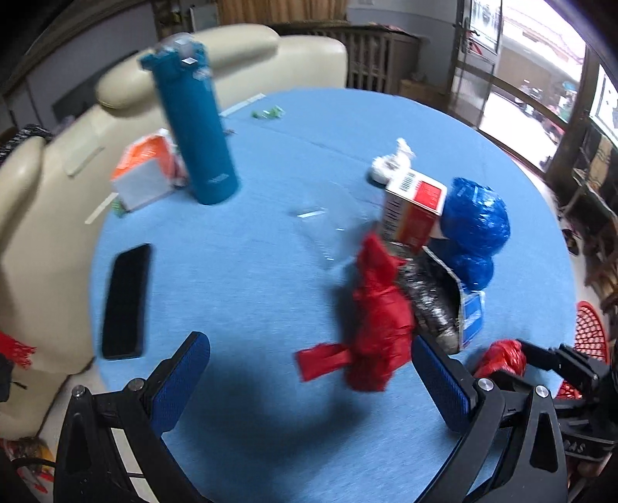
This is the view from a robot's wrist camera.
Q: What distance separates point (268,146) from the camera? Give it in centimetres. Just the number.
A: 36.4
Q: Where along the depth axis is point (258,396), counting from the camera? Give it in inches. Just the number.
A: 6.4
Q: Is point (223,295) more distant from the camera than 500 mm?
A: nope
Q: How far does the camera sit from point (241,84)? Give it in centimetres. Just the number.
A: 51.2
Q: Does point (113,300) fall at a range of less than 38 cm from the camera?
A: yep
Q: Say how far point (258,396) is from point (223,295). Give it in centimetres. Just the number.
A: 9.7
